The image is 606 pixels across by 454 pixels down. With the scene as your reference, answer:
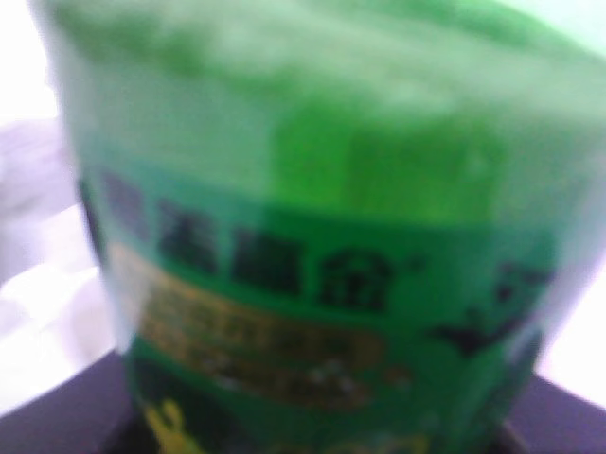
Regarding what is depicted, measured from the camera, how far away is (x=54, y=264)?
0.311 meters

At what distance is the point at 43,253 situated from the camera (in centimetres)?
32.0

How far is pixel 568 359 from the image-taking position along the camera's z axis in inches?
11.52

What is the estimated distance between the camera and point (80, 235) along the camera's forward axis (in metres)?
0.337

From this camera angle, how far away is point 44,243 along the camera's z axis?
1.069 ft

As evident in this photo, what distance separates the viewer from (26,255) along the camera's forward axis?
31.6cm

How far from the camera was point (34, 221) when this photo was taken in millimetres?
341
